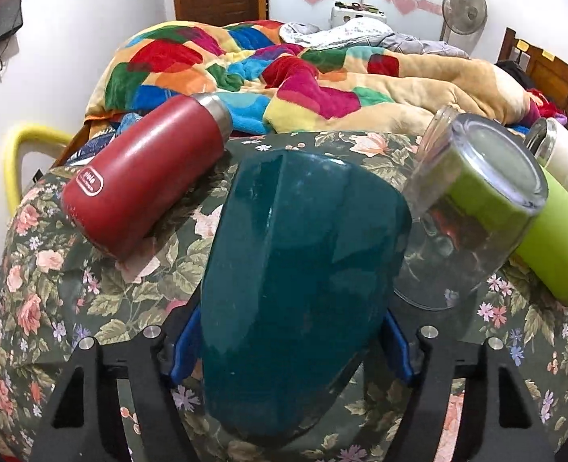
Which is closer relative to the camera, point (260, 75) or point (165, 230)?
point (165, 230)

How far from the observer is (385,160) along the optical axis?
17.4cm

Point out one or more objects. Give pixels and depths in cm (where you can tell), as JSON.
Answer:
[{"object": "red bottle", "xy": [146, 177], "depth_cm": 11.9}, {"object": "clear glass", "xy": [448, 233]}, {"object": "green bottle", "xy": [560, 241]}, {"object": "dark teal cup", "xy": [303, 273], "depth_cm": 6.0}]

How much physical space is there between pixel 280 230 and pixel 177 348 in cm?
5.3

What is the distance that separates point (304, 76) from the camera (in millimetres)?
384

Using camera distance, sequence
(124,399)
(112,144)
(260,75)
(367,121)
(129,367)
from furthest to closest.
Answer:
(260,75) > (367,121) > (112,144) > (124,399) > (129,367)

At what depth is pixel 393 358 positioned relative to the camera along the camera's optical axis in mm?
72

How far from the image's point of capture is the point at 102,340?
0.106 meters

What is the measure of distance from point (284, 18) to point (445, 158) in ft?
6.561

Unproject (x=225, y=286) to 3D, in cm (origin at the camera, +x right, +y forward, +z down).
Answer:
(-1.7, 7.0, 1.6)

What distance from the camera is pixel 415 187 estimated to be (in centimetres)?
9.3

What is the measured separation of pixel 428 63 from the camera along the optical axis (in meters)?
0.428

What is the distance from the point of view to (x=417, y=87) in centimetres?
41.5

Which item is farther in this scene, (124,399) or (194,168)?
(194,168)

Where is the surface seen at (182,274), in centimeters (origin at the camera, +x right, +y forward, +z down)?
(-5.7, 13.1, 2.5)

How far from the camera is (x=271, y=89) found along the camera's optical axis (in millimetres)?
416

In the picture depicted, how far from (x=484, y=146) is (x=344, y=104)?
381mm

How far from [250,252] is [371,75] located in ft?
1.871
